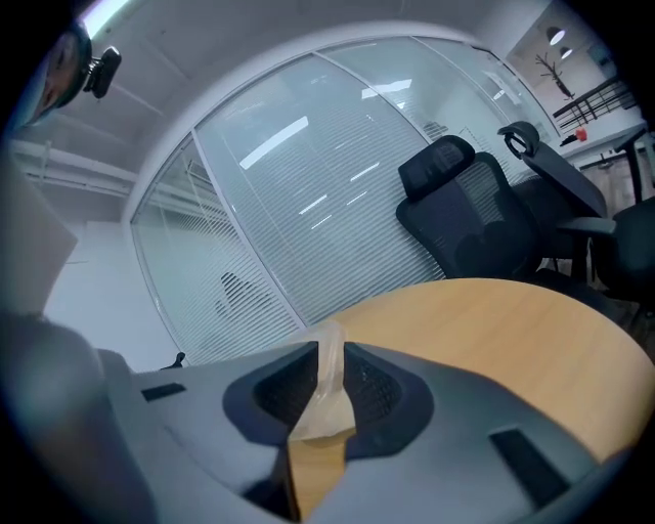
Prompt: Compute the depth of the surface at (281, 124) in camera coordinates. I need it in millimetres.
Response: 682 mm.

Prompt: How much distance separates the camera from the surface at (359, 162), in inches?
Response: 27 in.

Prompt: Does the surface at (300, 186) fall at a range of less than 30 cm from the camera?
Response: No.

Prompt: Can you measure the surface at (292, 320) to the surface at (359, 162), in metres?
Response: 0.87 m.

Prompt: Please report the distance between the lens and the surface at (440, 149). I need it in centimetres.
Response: 48 cm.

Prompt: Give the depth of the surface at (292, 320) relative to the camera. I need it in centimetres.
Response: 76 cm.

